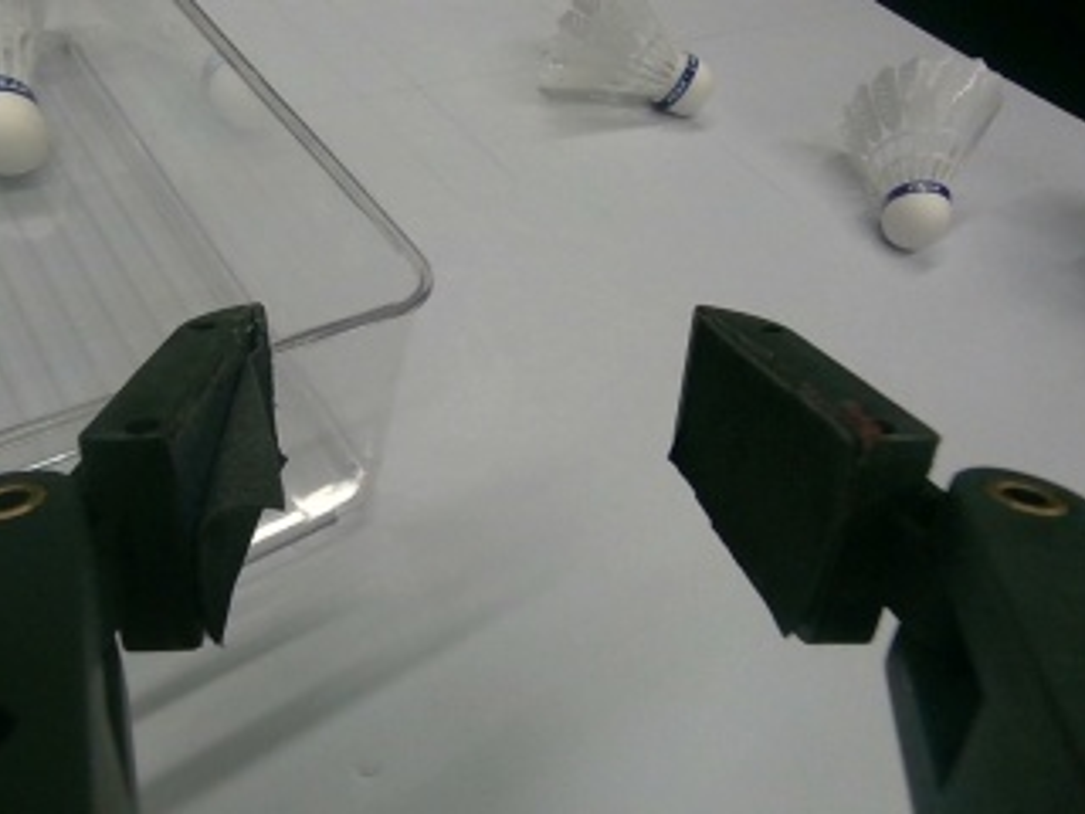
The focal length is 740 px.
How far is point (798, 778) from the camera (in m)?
0.172
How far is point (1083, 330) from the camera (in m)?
0.313
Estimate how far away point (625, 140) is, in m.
0.338
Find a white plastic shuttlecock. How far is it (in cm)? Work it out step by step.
Pixel: (923, 110)
Edges: (844, 113), (962, 164)
Size in pixels = sqrt((962 - 844)^2 + (164 - 113)^2) = 129 px
Actual size ≈ 5.6 cm
Distance = focal length * actual size / size in pixels = 740 * 5.6 / 129 = 32.1 cm
